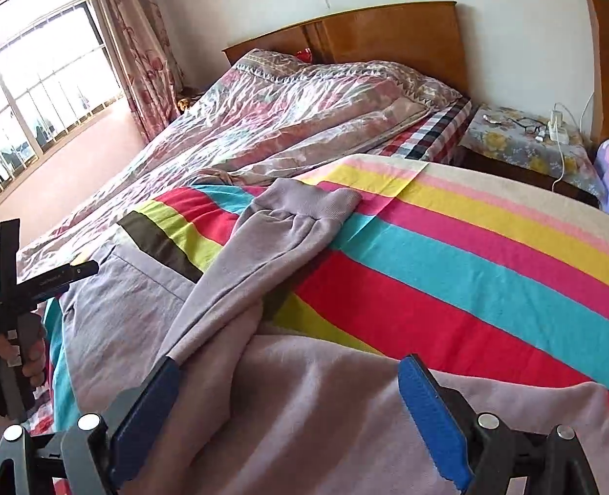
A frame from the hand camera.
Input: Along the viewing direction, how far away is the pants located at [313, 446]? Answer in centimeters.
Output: 15.8 cm
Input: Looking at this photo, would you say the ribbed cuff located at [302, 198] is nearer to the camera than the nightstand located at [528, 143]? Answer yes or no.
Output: Yes
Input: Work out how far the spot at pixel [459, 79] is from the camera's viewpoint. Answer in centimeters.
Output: 107.0 cm
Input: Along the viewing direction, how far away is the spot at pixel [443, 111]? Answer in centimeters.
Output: 99.2 cm
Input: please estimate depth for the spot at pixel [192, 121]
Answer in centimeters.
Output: 141.4 cm
